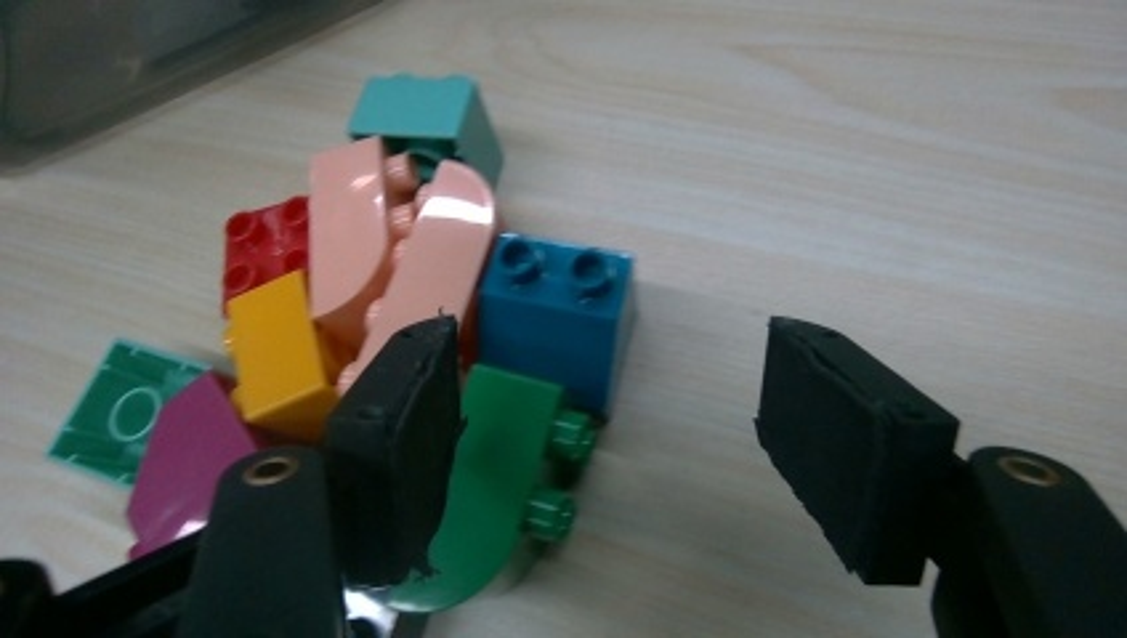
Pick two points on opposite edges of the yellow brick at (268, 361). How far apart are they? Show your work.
Real size ≈ 2.1 cm
Edge pixels: (234, 368), (325, 351)
Apparent size = √((325 - 234)² + (368 - 351)²) = 93 px
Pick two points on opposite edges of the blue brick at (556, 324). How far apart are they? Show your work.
Real size ≈ 3.3 cm
Edge pixels: (479, 308), (624, 339)
Apparent size = √((624 - 479)² + (339 - 308)²) = 148 px
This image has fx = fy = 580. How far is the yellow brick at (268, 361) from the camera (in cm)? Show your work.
Depth = focal length · real size / apparent size = 580 · 2.1 / 93 = 13.1 cm
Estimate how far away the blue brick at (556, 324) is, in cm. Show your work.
Depth = focal length · real size / apparent size = 580 · 3.3 / 148 = 12.9 cm
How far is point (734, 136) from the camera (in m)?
0.168
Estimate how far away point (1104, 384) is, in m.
0.128
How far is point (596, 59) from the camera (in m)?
0.187
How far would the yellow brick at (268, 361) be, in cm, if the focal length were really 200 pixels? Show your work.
Depth = focal length · real size / apparent size = 200 · 2.1 / 93 = 4.5 cm
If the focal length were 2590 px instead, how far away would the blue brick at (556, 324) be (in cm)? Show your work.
Depth = focal length · real size / apparent size = 2590 · 3.3 / 148 = 57.8 cm
